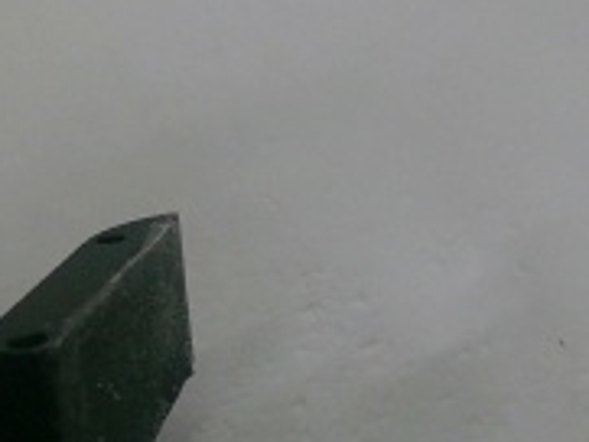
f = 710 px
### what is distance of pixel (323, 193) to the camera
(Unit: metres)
Around 0.138 m.

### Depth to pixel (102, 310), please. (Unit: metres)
Around 0.080 m.

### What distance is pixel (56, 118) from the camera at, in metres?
Around 0.143 m.

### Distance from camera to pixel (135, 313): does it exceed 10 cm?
No.

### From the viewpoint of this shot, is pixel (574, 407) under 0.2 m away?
Yes.

